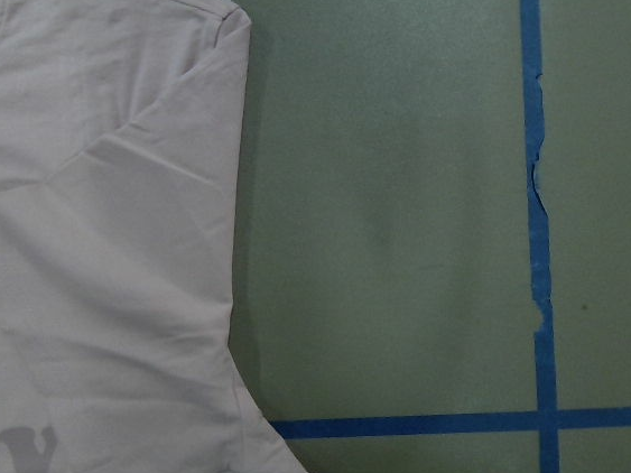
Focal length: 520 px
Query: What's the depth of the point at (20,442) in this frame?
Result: 276mm
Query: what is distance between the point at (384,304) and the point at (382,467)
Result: 84mm
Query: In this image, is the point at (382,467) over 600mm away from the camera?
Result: no
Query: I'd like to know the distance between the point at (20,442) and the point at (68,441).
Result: 26mm
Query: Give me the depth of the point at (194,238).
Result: 274mm
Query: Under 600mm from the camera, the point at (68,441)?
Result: yes
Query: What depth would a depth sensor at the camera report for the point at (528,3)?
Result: 261mm
